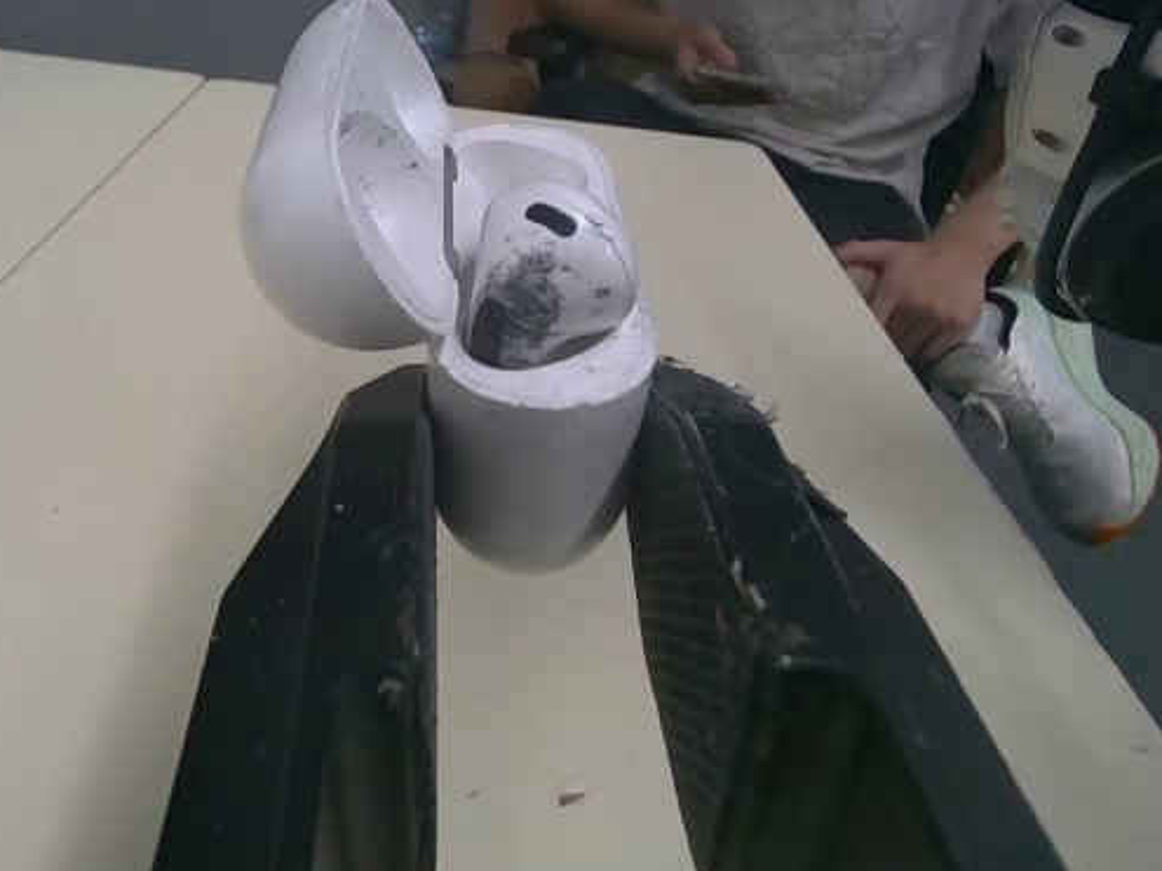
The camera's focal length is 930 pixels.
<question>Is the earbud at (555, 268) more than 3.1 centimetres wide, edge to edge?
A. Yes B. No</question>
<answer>B. No</answer>
